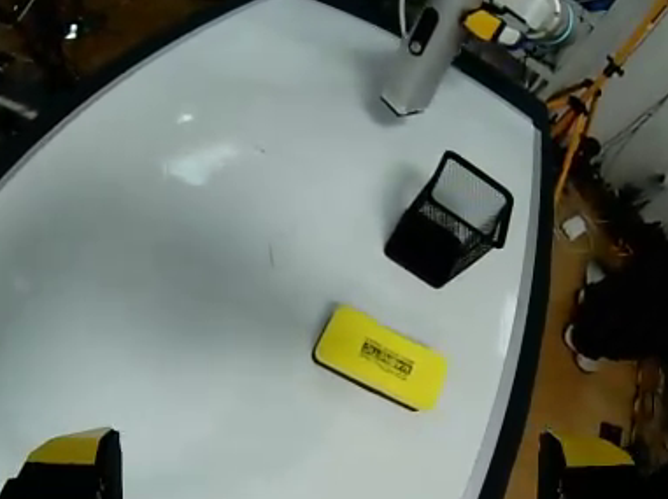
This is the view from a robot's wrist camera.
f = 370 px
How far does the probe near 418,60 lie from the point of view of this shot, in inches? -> 12.7 inches.
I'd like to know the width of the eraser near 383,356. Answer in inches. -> Probably around 2.1 inches.
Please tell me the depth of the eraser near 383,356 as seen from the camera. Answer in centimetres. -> I'd say 29.3 centimetres.
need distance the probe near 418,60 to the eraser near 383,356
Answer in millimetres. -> I get 290 millimetres.
